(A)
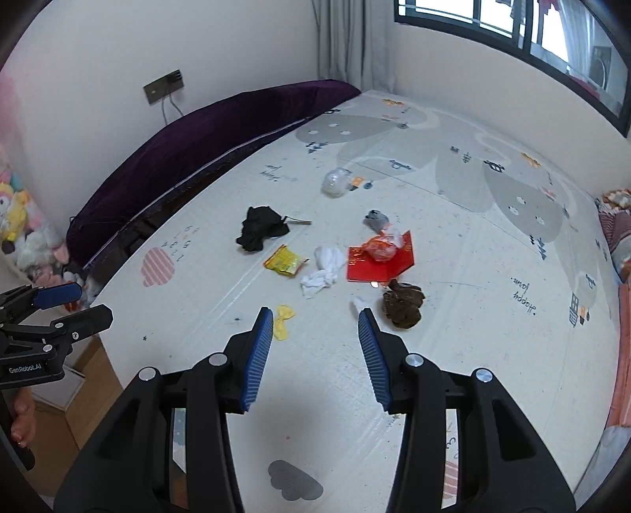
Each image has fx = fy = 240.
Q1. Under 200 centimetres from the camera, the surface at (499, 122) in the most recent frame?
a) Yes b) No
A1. a

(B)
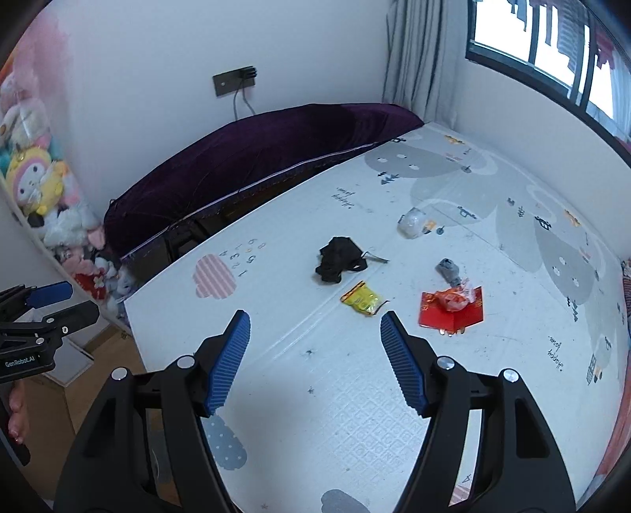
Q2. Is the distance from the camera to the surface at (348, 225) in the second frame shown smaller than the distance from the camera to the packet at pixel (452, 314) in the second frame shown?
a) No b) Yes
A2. a

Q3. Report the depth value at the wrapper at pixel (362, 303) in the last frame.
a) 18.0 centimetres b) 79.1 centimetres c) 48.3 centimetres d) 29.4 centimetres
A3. c

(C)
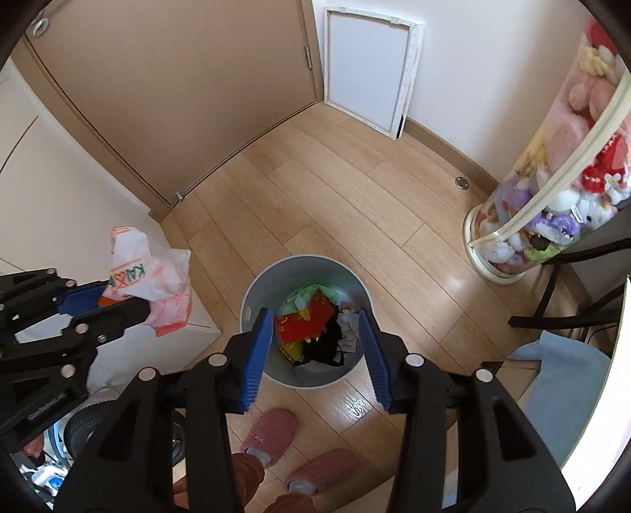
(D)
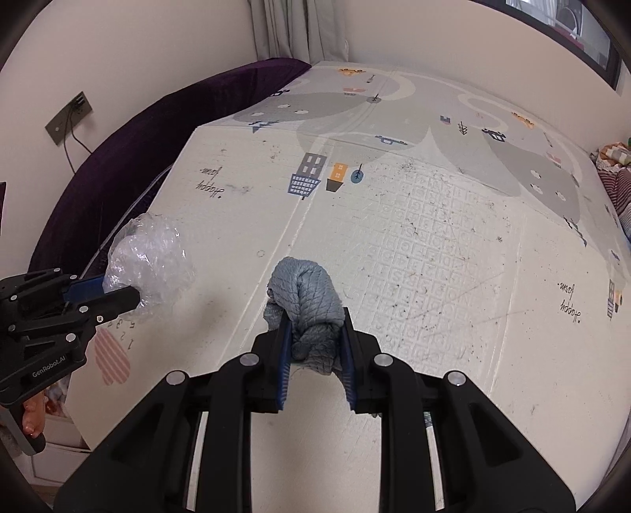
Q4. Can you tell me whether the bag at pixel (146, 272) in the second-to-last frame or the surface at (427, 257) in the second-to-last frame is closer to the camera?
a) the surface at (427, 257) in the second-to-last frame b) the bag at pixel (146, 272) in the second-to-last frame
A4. b

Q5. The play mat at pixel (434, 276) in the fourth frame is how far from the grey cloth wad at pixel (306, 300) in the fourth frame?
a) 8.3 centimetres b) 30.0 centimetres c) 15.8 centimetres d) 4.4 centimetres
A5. b

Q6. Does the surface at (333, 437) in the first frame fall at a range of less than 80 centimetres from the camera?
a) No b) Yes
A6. b

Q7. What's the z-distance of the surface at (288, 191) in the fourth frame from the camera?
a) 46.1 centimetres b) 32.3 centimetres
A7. a

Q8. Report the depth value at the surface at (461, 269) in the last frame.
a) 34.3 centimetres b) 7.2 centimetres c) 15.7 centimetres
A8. a

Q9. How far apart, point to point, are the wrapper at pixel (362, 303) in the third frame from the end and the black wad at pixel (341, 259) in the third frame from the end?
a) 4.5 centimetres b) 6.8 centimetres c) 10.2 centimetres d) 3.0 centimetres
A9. c

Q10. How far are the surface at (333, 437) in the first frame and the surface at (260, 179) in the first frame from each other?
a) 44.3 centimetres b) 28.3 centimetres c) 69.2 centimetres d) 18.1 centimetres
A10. c

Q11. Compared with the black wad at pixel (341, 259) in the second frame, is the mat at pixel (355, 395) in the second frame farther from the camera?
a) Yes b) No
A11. b

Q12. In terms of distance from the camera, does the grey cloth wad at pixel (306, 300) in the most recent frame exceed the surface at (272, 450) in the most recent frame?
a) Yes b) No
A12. b

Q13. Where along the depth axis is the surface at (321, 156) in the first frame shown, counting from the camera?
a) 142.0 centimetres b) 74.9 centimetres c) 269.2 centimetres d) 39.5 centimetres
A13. b

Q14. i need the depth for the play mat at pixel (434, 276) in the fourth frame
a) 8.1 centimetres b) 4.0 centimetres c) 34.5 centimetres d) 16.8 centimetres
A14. c

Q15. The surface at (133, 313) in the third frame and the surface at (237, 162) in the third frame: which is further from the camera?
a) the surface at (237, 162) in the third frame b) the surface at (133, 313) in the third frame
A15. a

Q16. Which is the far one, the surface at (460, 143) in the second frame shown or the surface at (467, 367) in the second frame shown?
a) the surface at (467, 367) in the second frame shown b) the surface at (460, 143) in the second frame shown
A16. b

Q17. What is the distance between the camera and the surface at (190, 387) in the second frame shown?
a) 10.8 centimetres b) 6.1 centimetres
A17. b

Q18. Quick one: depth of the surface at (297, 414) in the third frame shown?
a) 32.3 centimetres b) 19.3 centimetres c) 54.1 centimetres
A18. c

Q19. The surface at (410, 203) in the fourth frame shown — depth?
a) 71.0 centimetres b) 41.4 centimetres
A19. b

